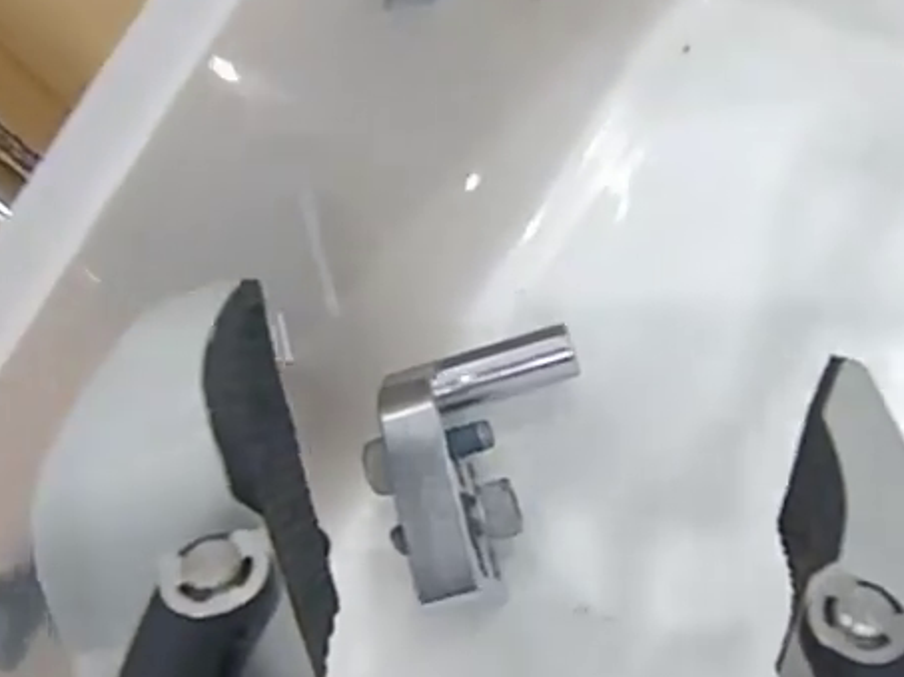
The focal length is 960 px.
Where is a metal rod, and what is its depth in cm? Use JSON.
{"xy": [507, 368], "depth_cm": 16.3}
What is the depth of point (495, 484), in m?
0.16
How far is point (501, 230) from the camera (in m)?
0.18
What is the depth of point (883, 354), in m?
0.17
